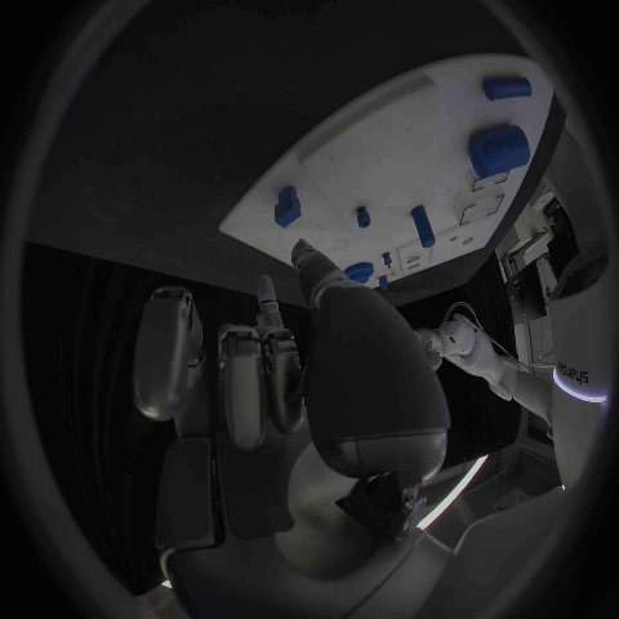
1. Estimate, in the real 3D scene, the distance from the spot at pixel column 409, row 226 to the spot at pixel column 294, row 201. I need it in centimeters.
15.4
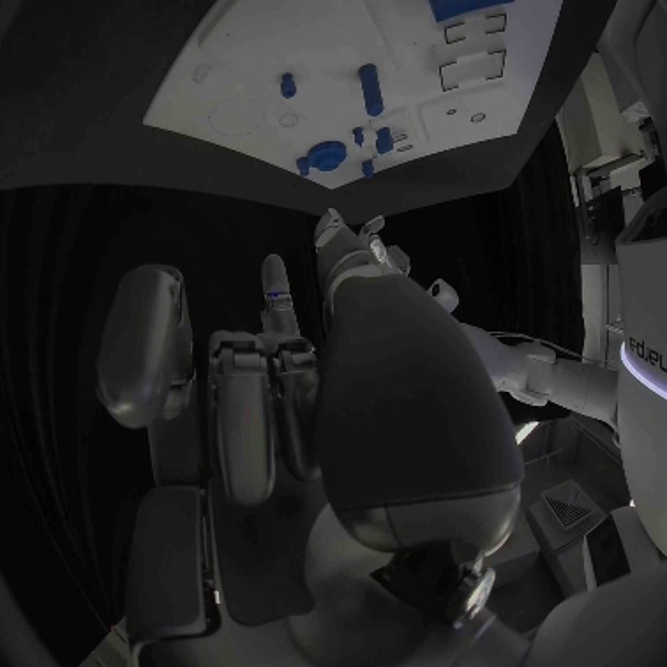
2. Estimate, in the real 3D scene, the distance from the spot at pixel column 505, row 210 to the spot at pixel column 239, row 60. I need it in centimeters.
143.4
